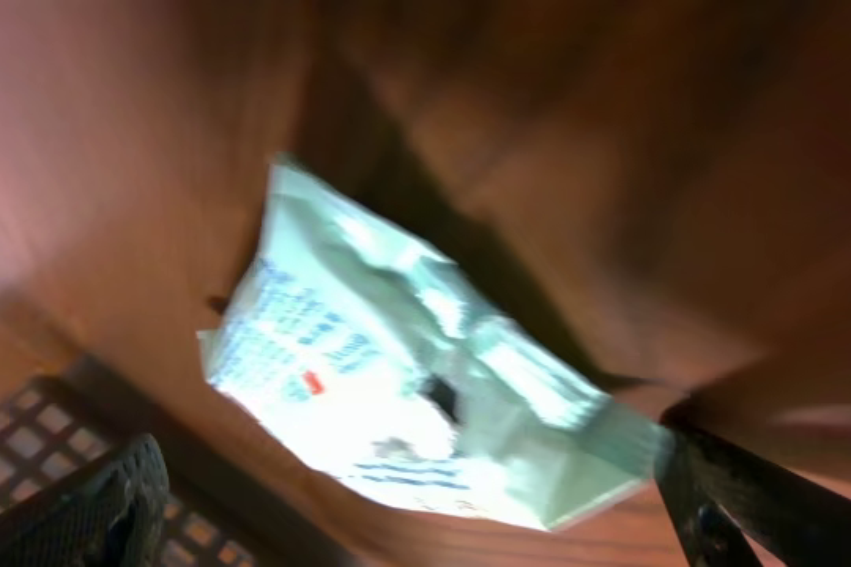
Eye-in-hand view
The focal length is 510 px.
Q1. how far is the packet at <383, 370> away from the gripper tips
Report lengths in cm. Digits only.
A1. 2.0

